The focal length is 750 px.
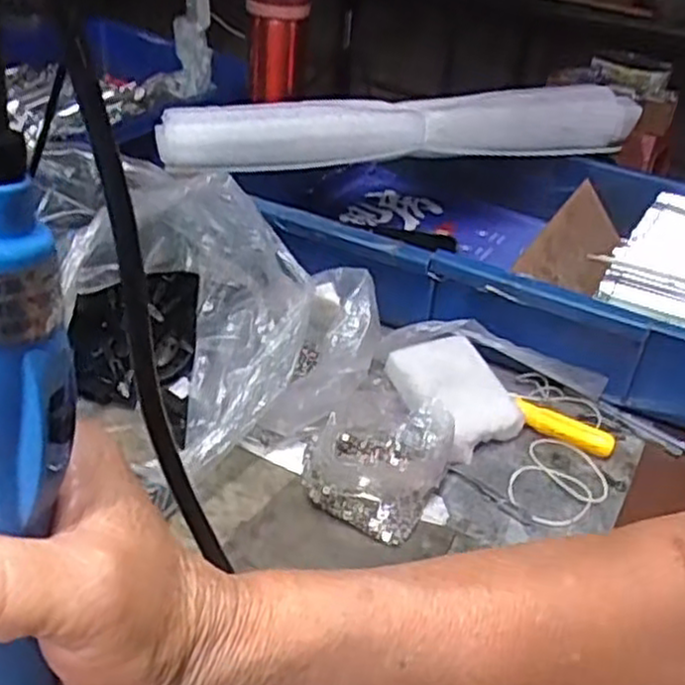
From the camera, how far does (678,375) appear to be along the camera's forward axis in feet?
1.538

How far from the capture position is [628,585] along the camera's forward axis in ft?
0.811

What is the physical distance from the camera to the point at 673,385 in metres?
0.475

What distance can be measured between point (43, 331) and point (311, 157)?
1.550 feet

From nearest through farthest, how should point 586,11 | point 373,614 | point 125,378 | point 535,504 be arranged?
point 373,614 < point 535,504 < point 125,378 < point 586,11

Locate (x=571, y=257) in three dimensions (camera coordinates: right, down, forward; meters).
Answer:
(0.176, -0.065, 0.580)

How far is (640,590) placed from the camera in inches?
9.71

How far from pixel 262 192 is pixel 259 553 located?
0.932ft

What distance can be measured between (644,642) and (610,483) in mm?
213

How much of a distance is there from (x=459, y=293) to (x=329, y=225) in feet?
0.350

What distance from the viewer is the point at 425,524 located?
40.8cm

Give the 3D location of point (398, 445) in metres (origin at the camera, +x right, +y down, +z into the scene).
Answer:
(0.033, 0.062, 0.449)

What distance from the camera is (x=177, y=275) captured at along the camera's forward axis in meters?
0.501

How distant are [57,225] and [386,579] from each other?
340 millimetres

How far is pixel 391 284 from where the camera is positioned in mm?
533

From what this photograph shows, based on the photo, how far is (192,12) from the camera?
1851 mm

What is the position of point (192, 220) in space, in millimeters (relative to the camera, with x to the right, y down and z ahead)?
(-88, -72, 450)

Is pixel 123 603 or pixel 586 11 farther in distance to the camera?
pixel 586 11

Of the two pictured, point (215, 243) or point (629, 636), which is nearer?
point (629, 636)

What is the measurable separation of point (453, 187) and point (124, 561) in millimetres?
599

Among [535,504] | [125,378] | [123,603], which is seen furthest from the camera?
[125,378]

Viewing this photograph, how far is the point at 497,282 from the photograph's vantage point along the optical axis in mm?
492

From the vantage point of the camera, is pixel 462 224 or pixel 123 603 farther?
pixel 462 224
